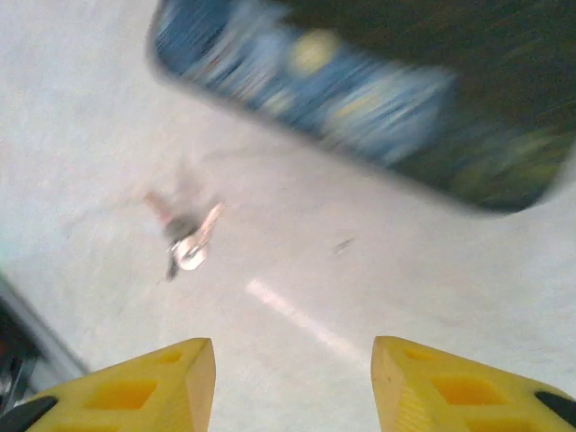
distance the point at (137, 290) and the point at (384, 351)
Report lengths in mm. 191 millimetres.
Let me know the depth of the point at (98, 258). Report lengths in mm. 246 millimetres.
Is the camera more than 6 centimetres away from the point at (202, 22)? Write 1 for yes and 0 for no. 1
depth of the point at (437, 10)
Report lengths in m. 0.09 metres.
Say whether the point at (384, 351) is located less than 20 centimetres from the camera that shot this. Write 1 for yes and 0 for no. 1
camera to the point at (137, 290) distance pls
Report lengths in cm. 23 centimetres.
